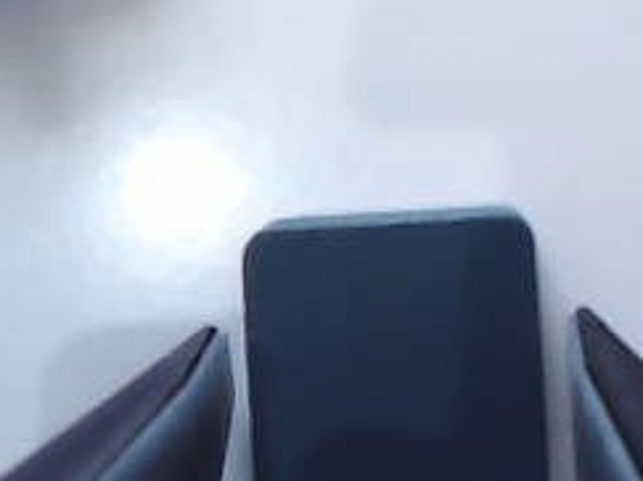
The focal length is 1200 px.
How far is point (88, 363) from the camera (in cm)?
15.5
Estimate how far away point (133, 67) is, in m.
0.15
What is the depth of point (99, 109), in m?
0.15
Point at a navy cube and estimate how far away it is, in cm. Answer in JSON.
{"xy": [390, 321], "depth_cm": 14.1}
